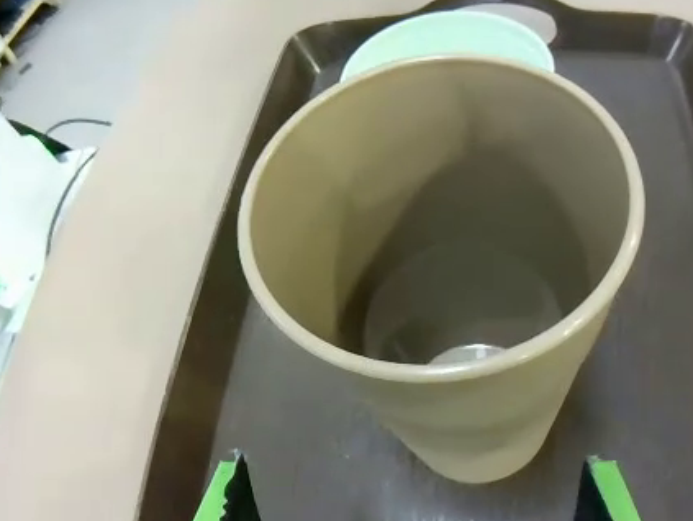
**Question:** Does the spot at 561,226 appear closer to the camera than the brown tumbler @ 443,290 in this picture?
[a] No [b] Yes
**Answer:** [b] Yes

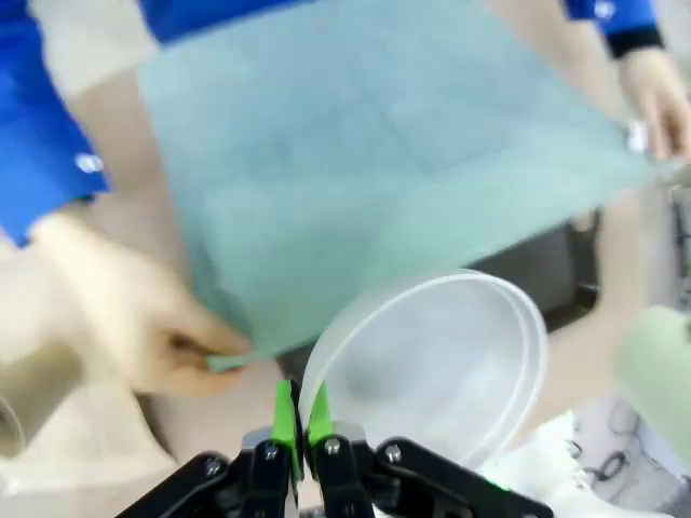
**Question:** Does the spot at 446,475 appear closer to the camera than the spot at 461,165 in this picture?
[a] No [b] Yes
**Answer:** [b] Yes

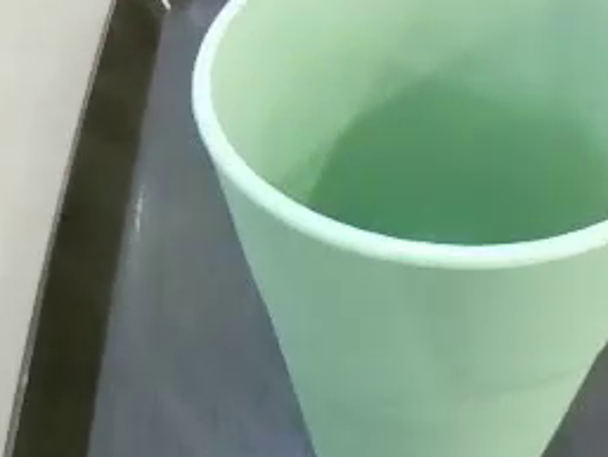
**Question:** Does the spot at 448,235 appear closer to the camera than the spot at 315,145 in this picture?
[a] No [b] Yes
**Answer:** [a] No

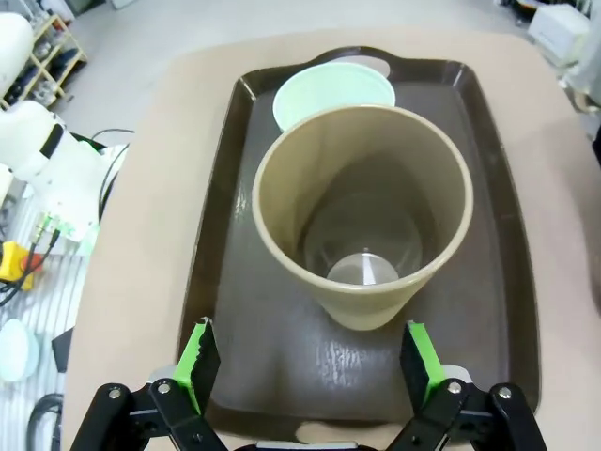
**Question:** Does the brown tumbler @ 362,225 appear closer to the camera than the spot at 206,215 in this picture?
[a] Yes [b] No
**Answer:** [a] Yes

